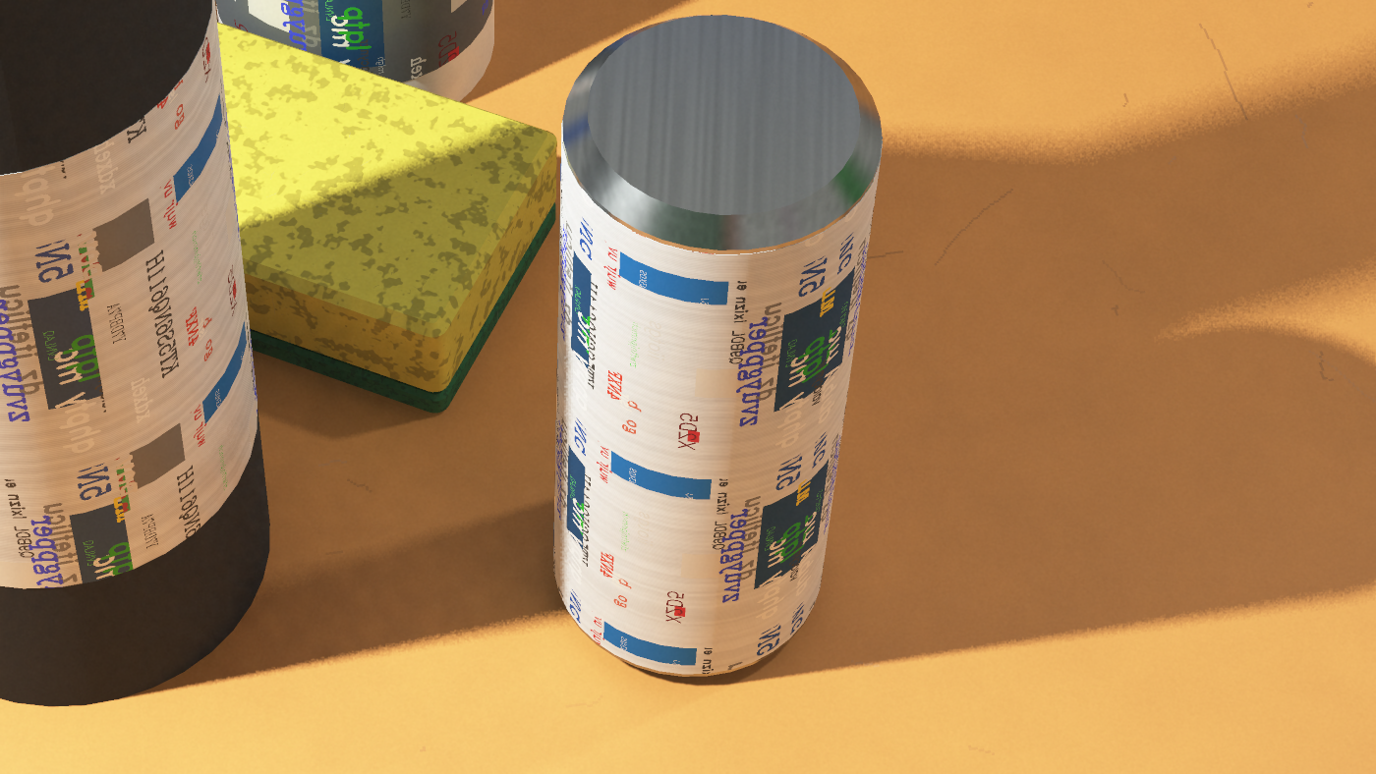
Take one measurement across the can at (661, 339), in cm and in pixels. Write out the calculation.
True size ~ 5.2 cm
Edges: (558, 325), (850, 365)
Size in the image = sqrt((850 - 558)**2 + (365 - 325)**2) = 295 px
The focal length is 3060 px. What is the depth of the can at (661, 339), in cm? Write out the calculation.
Depth = focal length * true size / size in the image = 3060 * 5.2 / 295 = 53.9 cm
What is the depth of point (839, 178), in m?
0.49
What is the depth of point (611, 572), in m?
0.57
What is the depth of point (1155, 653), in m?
0.60
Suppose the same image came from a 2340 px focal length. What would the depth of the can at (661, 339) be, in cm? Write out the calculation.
Depth = focal length * true size / size in the image = 2340 * 5.2 / 295 = 41.2 cm
